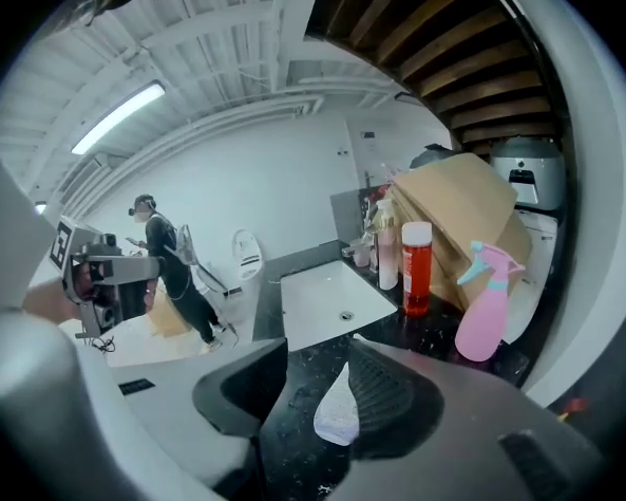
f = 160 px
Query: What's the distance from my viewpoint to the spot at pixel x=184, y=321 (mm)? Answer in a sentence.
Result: The distance between the lens and the spot at pixel x=184, y=321 is 1768 mm.
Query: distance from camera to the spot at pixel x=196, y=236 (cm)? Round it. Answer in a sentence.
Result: The camera sees the spot at pixel x=196, y=236 at a depth of 220 cm.
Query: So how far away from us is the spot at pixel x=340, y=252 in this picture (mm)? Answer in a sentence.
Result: Measured from the camera, the spot at pixel x=340, y=252 is 853 mm away.
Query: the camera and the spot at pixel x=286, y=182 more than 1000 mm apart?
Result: Yes.
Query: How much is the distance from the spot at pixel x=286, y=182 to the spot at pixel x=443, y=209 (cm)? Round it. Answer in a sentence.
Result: Going straight from the spot at pixel x=286, y=182 to the spot at pixel x=443, y=209 covers 240 cm.
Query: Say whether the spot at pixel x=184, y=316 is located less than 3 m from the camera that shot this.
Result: Yes.
